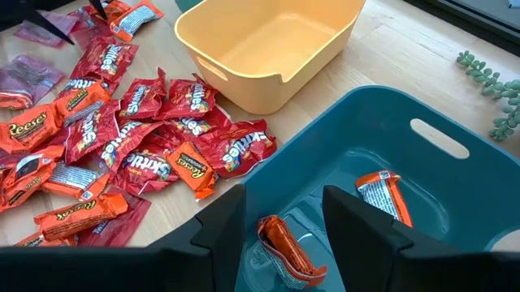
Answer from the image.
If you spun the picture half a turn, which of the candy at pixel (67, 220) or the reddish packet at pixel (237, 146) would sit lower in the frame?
The reddish packet.
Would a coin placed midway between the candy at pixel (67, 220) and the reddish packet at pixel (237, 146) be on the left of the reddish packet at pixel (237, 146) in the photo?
Yes.
